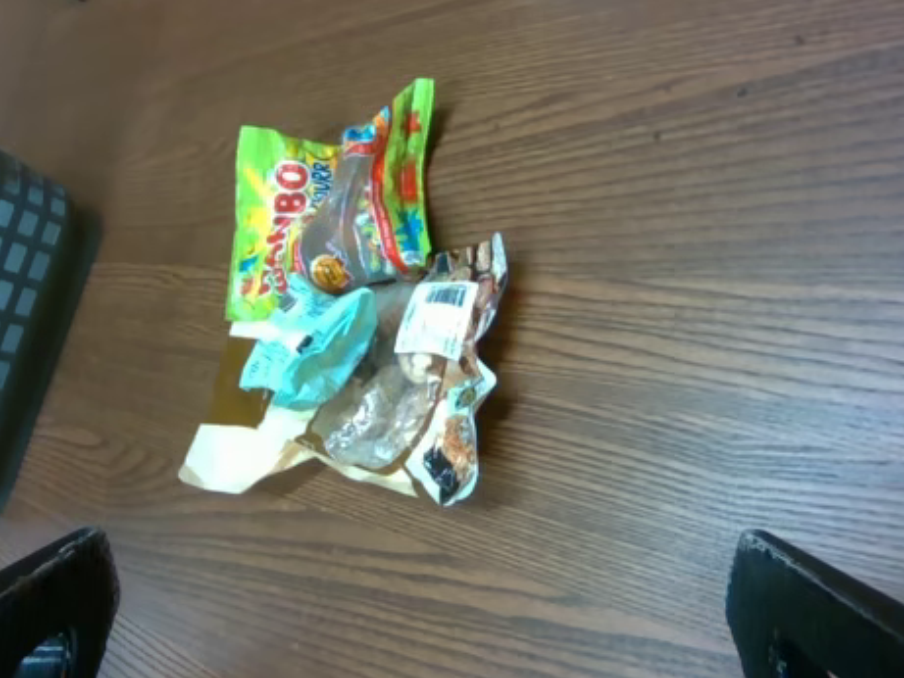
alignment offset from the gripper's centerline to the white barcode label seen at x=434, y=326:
Right by 8 millimeters and down by 74 millimeters.
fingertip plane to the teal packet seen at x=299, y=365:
206 millimeters.
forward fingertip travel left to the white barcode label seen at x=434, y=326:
251 millimeters.
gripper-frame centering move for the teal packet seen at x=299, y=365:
Left by 60 millimeters and down by 75 millimeters.
